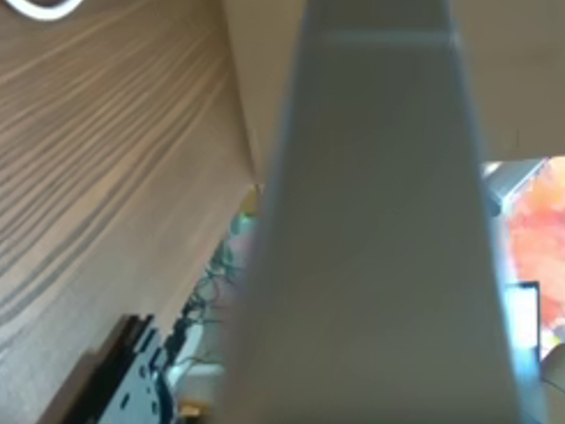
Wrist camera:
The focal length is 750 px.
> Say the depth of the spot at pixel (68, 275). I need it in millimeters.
543 millimeters
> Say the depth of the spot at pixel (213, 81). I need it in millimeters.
840 millimeters
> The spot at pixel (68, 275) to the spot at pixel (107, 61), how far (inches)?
6.9 inches
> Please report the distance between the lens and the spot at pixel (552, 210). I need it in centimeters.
227.5 centimeters
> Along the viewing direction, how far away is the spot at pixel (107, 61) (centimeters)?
60.8 centimeters
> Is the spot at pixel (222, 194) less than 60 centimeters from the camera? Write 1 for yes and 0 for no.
0
